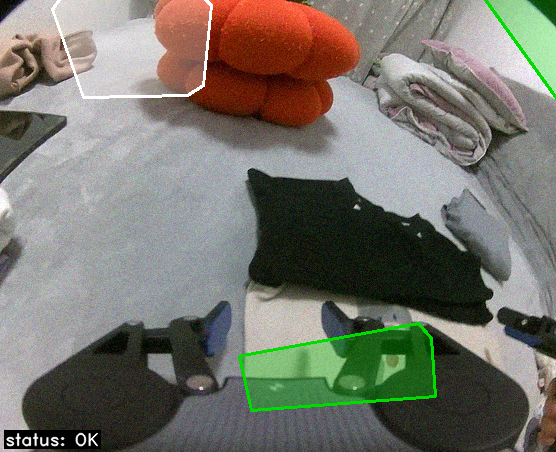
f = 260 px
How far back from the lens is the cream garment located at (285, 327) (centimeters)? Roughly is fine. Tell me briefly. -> About 19 centimetres.
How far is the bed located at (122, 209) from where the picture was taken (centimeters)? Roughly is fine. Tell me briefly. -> Approximately 21 centimetres.
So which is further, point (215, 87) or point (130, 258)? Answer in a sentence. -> Point (215, 87) is further away.
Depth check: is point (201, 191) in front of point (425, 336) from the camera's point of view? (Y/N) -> N
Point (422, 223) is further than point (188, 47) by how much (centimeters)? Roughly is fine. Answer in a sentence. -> That's about 11 centimetres.
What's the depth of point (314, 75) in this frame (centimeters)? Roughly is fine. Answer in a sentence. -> It's about 34 centimetres away.
